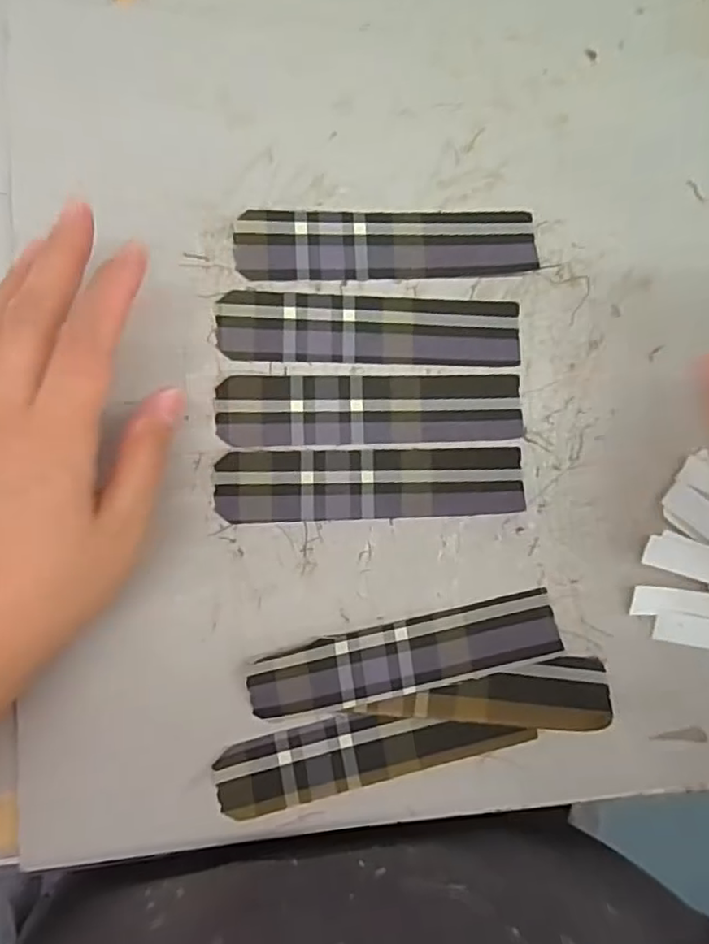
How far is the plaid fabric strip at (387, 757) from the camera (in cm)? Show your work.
Edge pixels: (226, 816), (534, 729)
Real size ≈ 14.2 cm
Size in the image = √((534 − 226)² + (816 − 729)²) = 320 px
Focal length ≈ 640 px
Depth = focal length × real size / size in the image = 640 × 14.2 / 320 = 28.4 cm
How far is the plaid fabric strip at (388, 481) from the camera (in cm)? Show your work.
Edge pixels: (213, 488), (522, 483)
Real size ≈ 14.1 cm
Size in the image = √((522 − 213)² + (488 − 483)²) = 309 px
Depth = focal length × real size / size in the image = 640 × 14.1 / 309 = 29.2 cm
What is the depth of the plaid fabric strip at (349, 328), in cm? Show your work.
Edge pixels: (216, 324), (518, 334)
Real size ≈ 14.1 cm
Size in the image = √((518 − 216)² + (334 − 324)²) = 302 px
Depth = focal length × real size / size in the image = 640 × 14.1 / 302 = 29.9 cm
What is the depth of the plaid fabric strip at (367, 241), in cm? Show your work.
Edge pixels: (233, 245), (537, 246)
Real size ≈ 14.2 cm
Size in the image = √((537 − 233)² + (246 − 245)²) = 304 px
Depth = focal length × real size / size in the image = 640 × 14.2 / 304 = 29.9 cm
